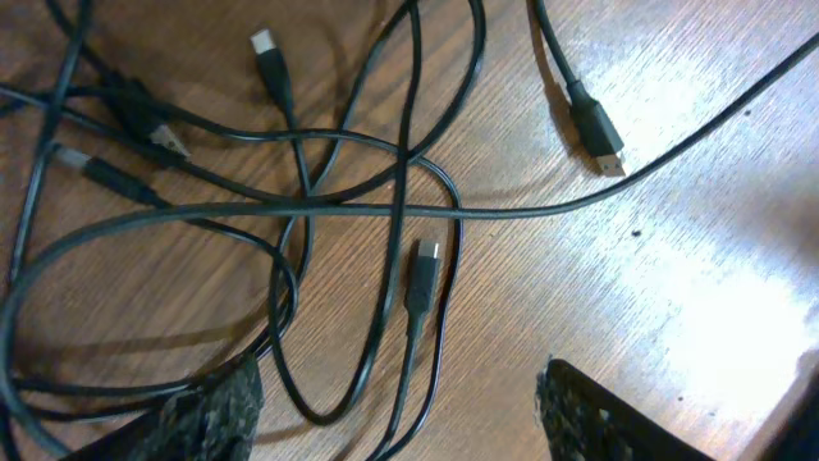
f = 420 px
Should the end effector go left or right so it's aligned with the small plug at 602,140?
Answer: Right
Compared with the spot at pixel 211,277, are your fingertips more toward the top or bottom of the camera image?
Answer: Bottom
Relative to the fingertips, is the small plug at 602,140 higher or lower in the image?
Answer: Higher
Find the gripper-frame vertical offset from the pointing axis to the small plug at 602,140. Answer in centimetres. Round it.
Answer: Up: 3 cm
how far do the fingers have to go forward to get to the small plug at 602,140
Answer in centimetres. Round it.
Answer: 12 cm
